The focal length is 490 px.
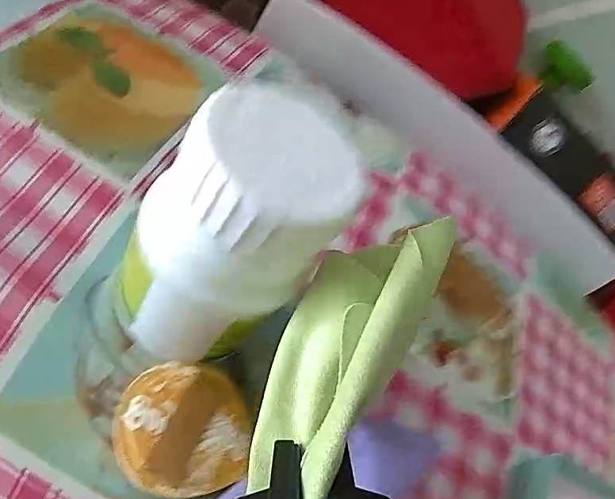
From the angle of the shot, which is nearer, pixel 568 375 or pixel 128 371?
pixel 128 371

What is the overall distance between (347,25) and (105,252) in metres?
0.273

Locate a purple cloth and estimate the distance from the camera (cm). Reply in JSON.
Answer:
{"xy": [392, 450], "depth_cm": 16.7}

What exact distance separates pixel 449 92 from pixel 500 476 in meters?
0.292

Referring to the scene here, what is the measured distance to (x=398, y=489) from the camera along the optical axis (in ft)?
0.519

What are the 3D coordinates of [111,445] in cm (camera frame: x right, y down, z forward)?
(-7.1, 6.8, 15.3)

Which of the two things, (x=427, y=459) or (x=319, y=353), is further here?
(x=427, y=459)

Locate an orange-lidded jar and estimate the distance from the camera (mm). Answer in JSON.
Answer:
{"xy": [177, 427], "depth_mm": 154}

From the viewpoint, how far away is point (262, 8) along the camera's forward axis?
48.9 cm

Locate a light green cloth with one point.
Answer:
(345,340)

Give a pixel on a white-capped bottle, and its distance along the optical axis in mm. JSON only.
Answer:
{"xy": [257, 181], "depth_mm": 115}

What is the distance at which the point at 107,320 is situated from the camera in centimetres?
18.0

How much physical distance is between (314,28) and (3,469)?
366mm

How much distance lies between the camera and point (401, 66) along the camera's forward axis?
14.50 inches

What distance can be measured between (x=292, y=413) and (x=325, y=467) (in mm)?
25

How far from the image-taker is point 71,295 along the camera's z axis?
177 mm

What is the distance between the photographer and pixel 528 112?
359mm

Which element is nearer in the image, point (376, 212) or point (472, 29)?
point (376, 212)

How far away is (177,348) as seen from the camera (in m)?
0.164

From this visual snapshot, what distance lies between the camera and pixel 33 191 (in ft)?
0.622

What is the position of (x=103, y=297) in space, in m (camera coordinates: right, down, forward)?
(-0.082, 0.017, 0.183)
